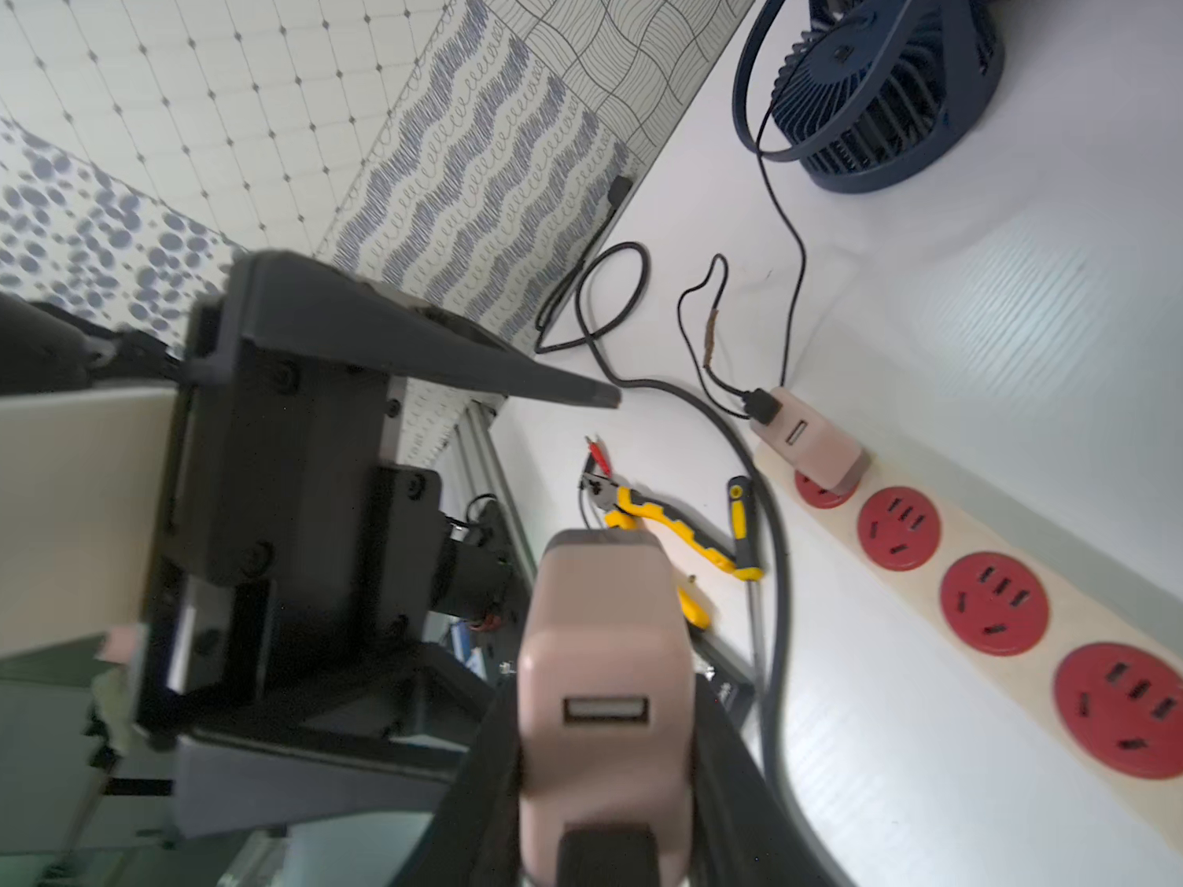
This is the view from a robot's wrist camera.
the pink plug adapter located at x=799, y=432 real-world length: 5.4 cm.
